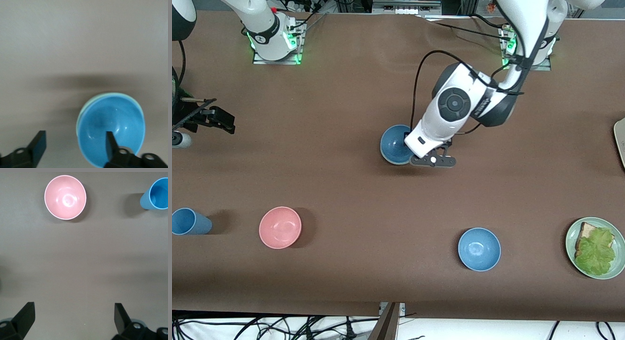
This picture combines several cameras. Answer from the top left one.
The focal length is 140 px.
Tell me the distance between the camera and the pale green bowl @ x=79, y=117. In inches, please. Leave out the unit.
Answer:
10
Give me the difference in range between the surface at x=122, y=117 and the surface at x=115, y=152, the first being farther. In inches, please. Leave out the unit.
Answer:
7
Camera distance of the blue bowl @ x=111, y=122? In inches, please. Leave out the unit.
Answer:
11
What's the camera's distance to the surface at x=149, y=136? In inches, please. Leave out the unit.
Answer:
14
